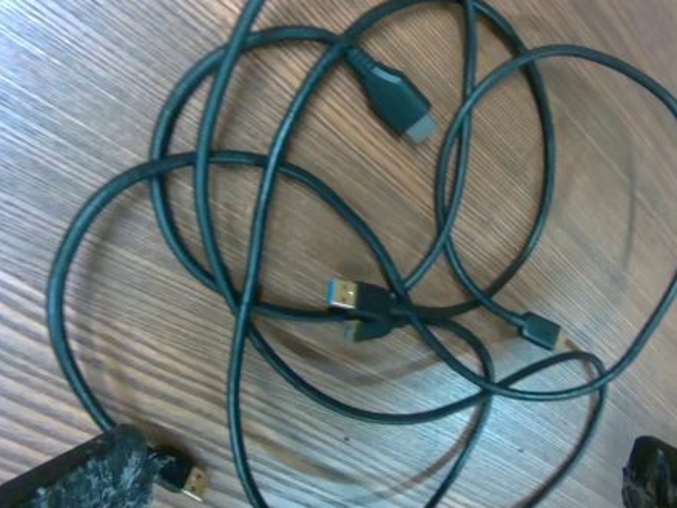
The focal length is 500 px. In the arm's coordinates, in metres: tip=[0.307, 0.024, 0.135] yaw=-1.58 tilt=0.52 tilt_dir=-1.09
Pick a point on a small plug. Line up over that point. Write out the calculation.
Small plug: pixel (182, 477)
Where the gripper would land: (248, 293)
Error right in the image ≈ -0.033 m
Error up in the image ≈ -0.084 m
Image right, in the arm's axes = (cos(yaw), sin(yaw)) = (cos(-1.58), sin(-1.58)) = (-0.009, -1.000)
Image up, in the arm's axes = (-sin(yaw), cos(yaw)) = (1.000, -0.009)
Move = error right * image right + error up * image up = -0.033 * (-0.009, -1.000) + (-0.084) * (1.000, -0.009) = (-0.084, 0.034) m
New position = tip + move = (0.307, 0.024) + (-0.084, 0.034) = (0.223, 0.058) m
Distance to move = sqrt((-0.084)^2 + 0.034^2) = 0.091 m
Lined up before the move (within 0.02 m)? 0.091 >= 0.02, so no
